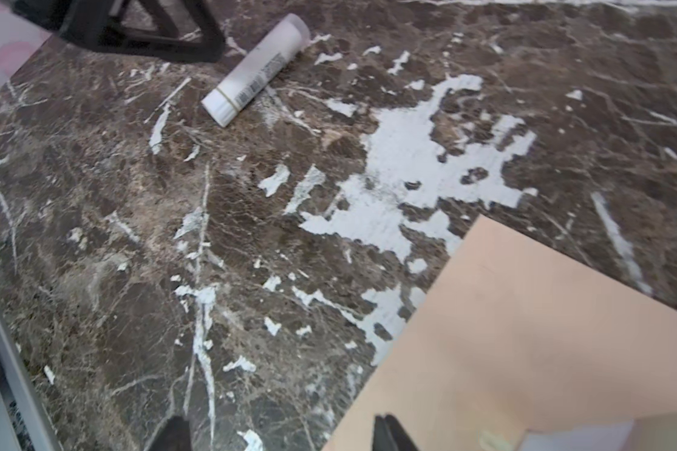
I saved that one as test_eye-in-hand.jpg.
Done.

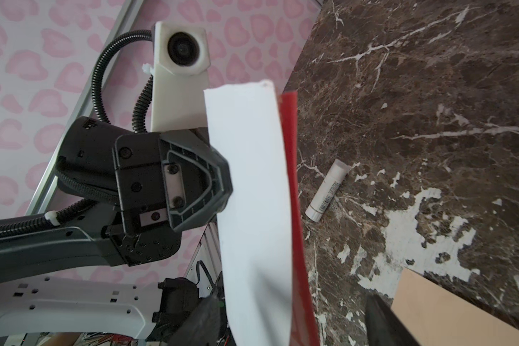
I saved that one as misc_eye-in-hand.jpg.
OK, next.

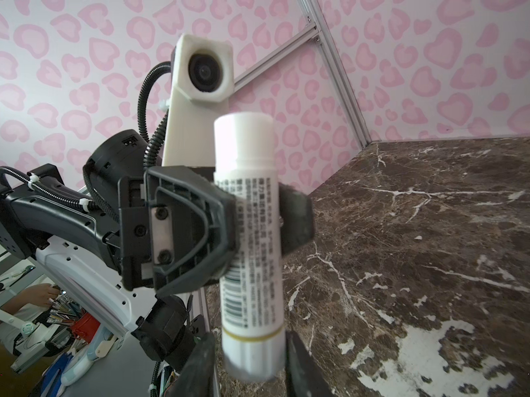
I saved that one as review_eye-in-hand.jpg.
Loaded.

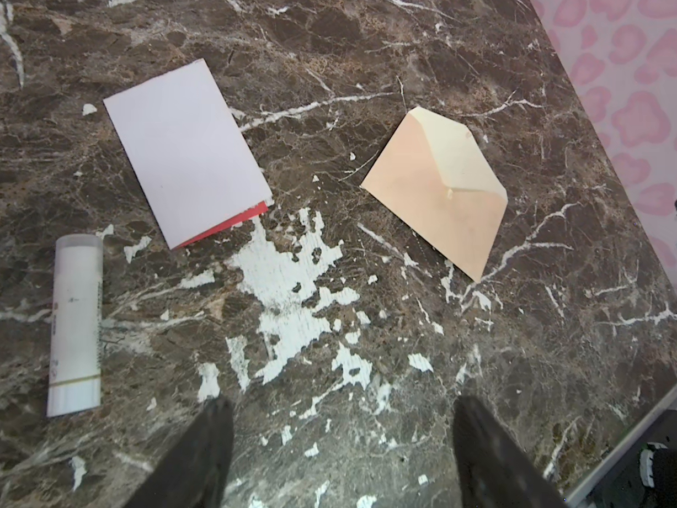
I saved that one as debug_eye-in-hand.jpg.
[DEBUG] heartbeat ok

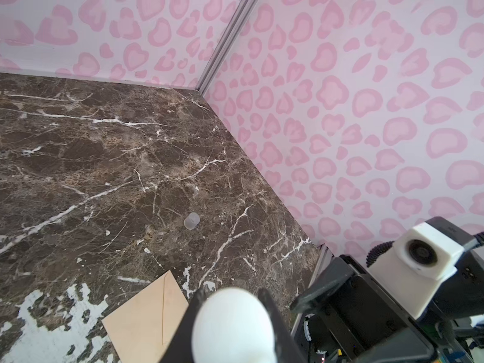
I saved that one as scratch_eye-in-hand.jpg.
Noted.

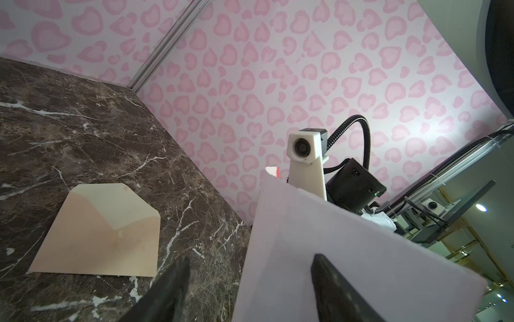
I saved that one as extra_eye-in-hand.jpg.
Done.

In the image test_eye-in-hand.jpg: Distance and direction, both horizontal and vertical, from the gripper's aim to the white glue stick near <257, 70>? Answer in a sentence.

Correction is 1.2 cm to the left and 1.4 cm up.

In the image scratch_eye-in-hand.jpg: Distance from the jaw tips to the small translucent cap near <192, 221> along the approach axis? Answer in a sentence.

The small translucent cap near <192, 221> is 28.2 cm ahead.

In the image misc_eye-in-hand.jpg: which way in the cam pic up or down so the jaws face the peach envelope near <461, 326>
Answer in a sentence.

Move down in the image.

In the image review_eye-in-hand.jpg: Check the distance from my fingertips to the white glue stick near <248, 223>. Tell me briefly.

Around 4.6 cm to the white glue stick near <248, 223>.

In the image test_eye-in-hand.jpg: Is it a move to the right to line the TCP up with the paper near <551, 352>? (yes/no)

Yes

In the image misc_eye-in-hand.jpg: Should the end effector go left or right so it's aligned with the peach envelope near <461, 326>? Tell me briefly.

Hmm, right.

